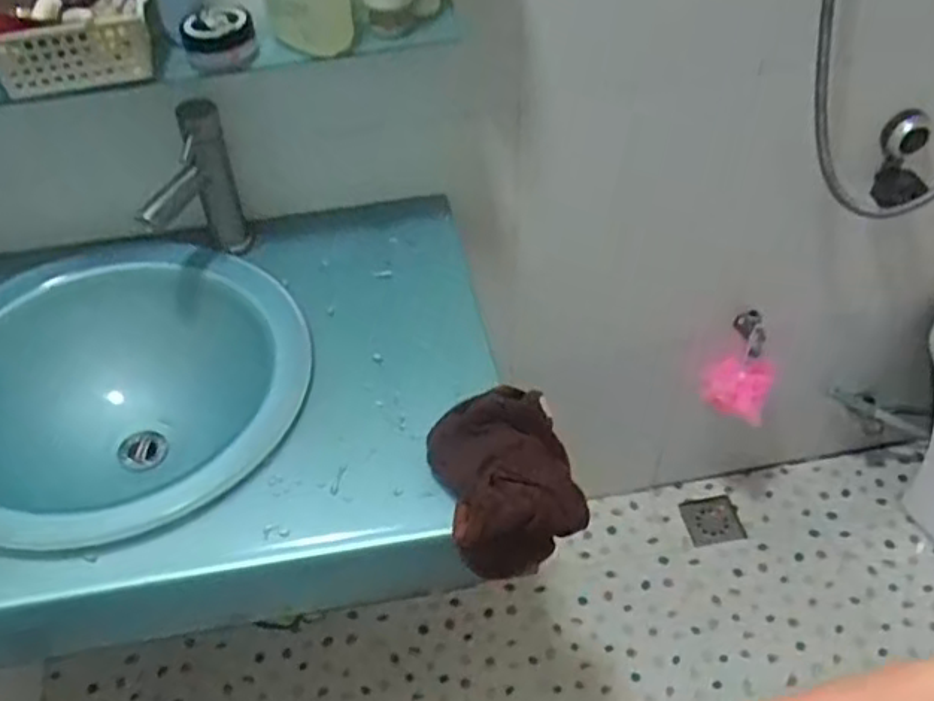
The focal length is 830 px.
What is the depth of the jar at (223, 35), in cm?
77.9
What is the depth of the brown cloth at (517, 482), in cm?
79.7
